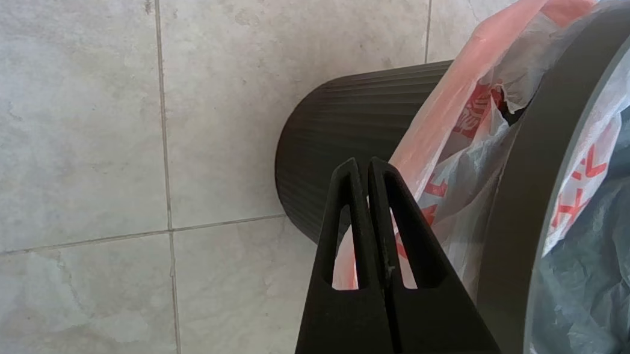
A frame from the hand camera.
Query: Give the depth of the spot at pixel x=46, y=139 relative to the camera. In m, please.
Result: approximately 0.320 metres
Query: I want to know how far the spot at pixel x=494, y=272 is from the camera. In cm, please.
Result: approximately 13.5 centimetres
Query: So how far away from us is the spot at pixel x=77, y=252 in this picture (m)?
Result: approximately 0.342 metres
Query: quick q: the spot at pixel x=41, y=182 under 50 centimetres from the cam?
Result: yes
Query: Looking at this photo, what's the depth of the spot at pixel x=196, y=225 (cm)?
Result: approximately 38.5 centimetres
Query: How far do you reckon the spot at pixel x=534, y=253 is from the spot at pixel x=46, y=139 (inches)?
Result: approximately 13.8 inches
